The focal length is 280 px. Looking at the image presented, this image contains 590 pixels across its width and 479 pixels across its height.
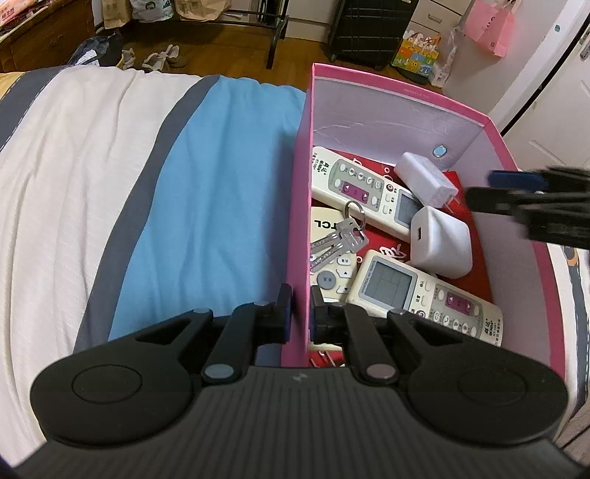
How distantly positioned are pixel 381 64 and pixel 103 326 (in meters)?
1.55

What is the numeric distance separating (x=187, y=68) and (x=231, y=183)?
1.05 meters

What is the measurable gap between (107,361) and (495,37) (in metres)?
1.52

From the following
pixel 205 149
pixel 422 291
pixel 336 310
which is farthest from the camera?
pixel 205 149

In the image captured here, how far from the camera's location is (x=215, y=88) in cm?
32.8

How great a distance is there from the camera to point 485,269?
23.4cm

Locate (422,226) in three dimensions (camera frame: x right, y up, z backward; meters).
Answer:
(0.105, 0.002, -0.219)

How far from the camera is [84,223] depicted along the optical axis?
0.21 meters

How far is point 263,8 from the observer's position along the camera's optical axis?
3.798 feet

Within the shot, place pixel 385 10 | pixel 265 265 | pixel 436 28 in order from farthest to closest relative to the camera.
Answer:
pixel 436 28 > pixel 385 10 > pixel 265 265

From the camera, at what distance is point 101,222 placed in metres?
0.21

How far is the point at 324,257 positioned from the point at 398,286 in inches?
2.40

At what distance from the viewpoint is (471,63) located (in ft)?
3.58

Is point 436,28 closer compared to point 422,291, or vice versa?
point 422,291

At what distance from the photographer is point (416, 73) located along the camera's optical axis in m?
1.35

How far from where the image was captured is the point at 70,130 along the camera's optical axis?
25.3 centimetres

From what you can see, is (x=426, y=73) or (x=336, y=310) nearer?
(x=336, y=310)

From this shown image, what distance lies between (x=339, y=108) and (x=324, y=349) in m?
0.21

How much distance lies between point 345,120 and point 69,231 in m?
0.29

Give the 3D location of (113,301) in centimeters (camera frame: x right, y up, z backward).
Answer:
(-15.1, -6.0, -18.6)

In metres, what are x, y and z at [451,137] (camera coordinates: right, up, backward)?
(0.170, 0.100, -0.264)

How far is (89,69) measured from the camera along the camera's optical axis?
1.045ft

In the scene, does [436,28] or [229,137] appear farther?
[436,28]
